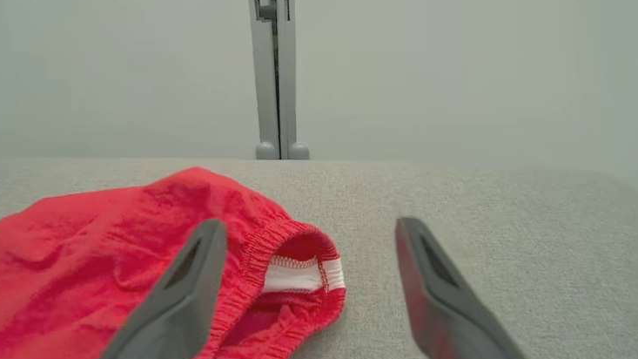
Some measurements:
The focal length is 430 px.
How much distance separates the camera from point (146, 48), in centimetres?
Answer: 77.4cm
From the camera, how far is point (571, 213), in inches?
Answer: 16.2in
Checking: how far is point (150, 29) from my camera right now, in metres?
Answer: 0.758m
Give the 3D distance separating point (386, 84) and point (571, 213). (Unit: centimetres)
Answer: 44.9cm
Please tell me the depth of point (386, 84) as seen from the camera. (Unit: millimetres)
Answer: 796mm
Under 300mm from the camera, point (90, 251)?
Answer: yes
